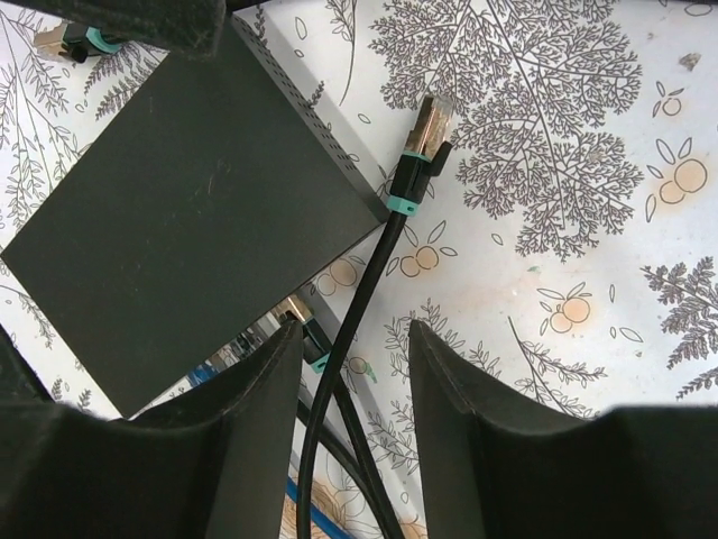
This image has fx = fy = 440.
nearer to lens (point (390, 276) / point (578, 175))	point (578, 175)
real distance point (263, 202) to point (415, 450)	12.9 cm
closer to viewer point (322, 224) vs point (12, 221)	point (322, 224)
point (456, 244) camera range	17.7 cm
